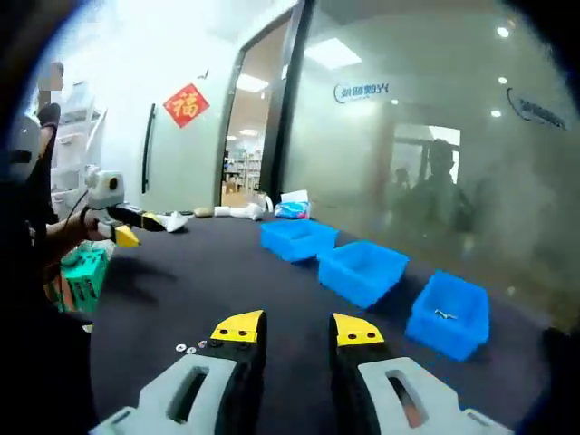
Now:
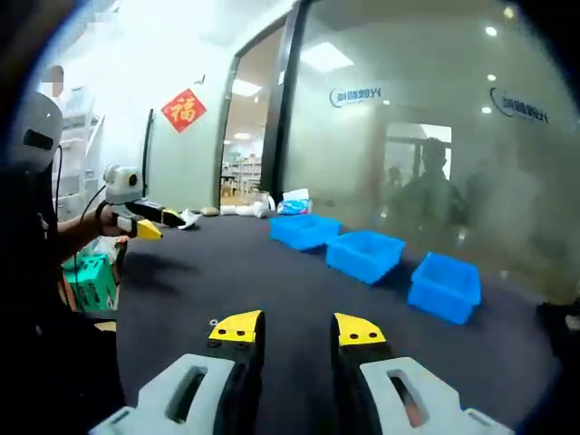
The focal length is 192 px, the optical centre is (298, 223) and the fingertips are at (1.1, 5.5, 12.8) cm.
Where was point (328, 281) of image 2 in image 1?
[320, 298]
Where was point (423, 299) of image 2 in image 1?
[423, 332]
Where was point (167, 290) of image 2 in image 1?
[148, 296]
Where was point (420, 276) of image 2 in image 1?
[422, 307]
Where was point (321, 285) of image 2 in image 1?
[313, 302]
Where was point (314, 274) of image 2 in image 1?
[306, 290]
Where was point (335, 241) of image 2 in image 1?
[329, 256]
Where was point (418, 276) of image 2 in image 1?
[419, 307]
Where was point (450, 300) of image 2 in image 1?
[453, 336]
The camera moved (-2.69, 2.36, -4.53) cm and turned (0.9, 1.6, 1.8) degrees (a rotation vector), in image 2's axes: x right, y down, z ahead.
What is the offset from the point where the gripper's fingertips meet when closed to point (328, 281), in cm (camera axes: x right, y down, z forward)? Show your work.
Same point in image 1: (320, 298)
Lens distortion: too large to triangulate
Depth by eye ~ 31.4 cm
Right of the camera ~ 5.0 cm
Down from the camera ~ 9.9 cm
Offset = (right, down, depth) - fingertips = (5.0, 9.9, 31.4) - (1.1, 5.5, 12.8) = (3.9, 4.4, 18.6) cm
Would closing now pinch that exact spot? no
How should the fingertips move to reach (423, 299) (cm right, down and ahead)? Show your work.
Same point in image 1: (423, 332)
Lens distortion: too large to triangulate
Depth by eye ~ 22.8 cm
Right of the camera ~ 18.8 cm
Down from the camera ~ 11.5 cm
Offset = (right, down, depth) - fingertips = (18.8, 11.5, 22.8) - (1.1, 5.5, 12.8) = (17.7, 6.0, 10.0) cm
Would closing now pinch that exact spot? no
